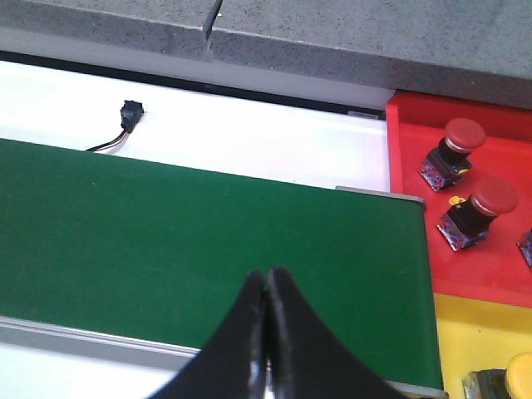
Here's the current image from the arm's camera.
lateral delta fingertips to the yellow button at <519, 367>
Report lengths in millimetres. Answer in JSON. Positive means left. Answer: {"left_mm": -162}
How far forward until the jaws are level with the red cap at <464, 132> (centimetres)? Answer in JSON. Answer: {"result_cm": 29.0}
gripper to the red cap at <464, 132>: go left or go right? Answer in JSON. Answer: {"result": "right"}
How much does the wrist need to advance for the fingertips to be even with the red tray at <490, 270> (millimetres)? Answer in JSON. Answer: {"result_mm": 243}
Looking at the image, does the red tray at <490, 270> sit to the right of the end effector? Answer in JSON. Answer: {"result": true}
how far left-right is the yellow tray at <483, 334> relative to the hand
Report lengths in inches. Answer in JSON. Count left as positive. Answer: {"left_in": -7.3}
